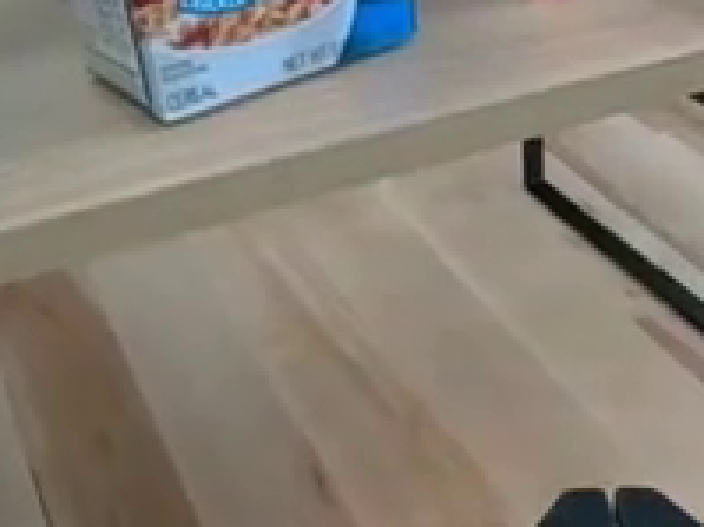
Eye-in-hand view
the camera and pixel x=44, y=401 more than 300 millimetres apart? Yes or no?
Yes.
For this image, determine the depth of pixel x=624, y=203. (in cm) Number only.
51.3
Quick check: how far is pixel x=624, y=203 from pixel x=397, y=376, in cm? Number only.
15.5
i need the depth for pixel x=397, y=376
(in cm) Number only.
42.4
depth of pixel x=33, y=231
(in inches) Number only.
9.4
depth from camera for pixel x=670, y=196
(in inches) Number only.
20.3
